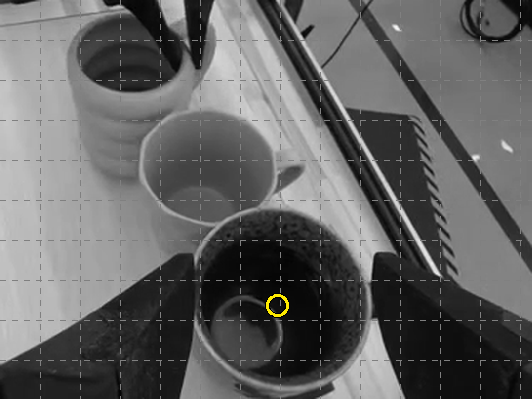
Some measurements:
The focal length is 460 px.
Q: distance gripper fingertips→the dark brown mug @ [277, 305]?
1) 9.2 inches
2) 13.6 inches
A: 1)
